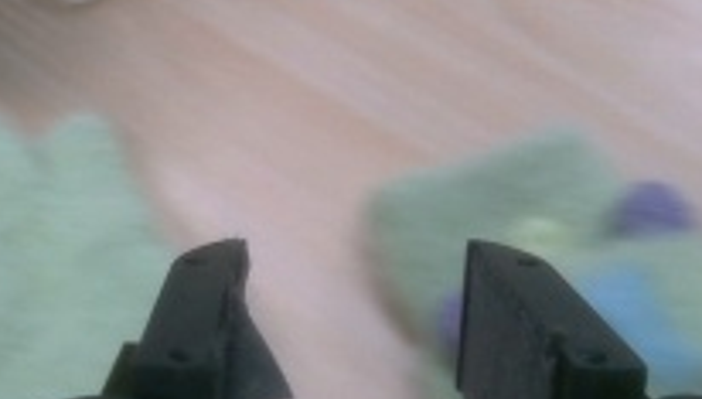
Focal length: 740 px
how about pixel 1,185, is it farther than 10 cm from the camera
Answer: yes
what is distance of pixel 448,199 to the camera
Answer: about 17.7 cm
Which one is closer to the lens, pixel 574,90 or pixel 86,322, in this image?
Answer: pixel 86,322
